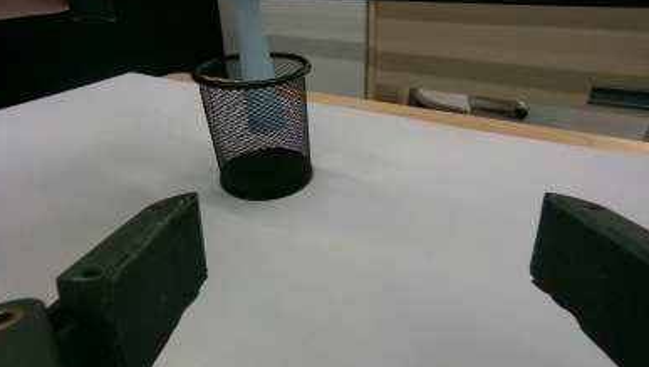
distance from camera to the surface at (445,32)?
That's 1.316m.
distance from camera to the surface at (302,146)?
That's 0.300m.
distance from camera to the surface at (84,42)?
That's 1.116m.
